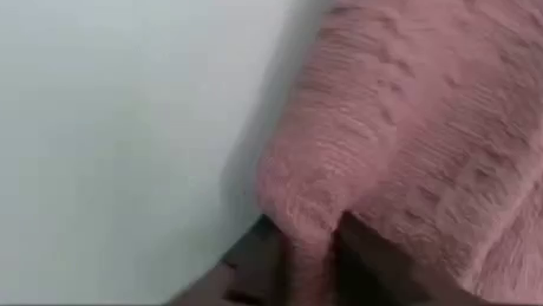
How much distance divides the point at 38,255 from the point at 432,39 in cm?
11.2

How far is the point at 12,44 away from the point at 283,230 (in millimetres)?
73

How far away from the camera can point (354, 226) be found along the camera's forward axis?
0.095 metres

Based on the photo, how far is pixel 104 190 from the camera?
0.087 meters

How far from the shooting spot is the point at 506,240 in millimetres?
113

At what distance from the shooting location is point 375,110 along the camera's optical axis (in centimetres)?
10.0

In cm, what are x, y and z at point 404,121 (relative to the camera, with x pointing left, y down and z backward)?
(-3.6, -0.9, -10.3)

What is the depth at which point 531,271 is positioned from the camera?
115 millimetres

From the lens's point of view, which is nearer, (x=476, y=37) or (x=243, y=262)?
(x=243, y=262)

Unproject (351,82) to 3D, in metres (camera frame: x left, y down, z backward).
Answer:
(-0.020, -0.018, -0.098)

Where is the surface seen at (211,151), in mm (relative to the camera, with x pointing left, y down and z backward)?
(14, 0, -92)

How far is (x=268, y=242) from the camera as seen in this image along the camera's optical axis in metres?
0.081

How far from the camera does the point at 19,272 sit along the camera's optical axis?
0.084 m

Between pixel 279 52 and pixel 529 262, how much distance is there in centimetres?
9.8

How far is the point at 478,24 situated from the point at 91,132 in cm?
10.5

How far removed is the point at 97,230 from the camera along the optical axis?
0.087m

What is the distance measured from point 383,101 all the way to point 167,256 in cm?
6.7

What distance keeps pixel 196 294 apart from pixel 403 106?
0.238ft

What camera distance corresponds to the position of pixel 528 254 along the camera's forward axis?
11.5 cm
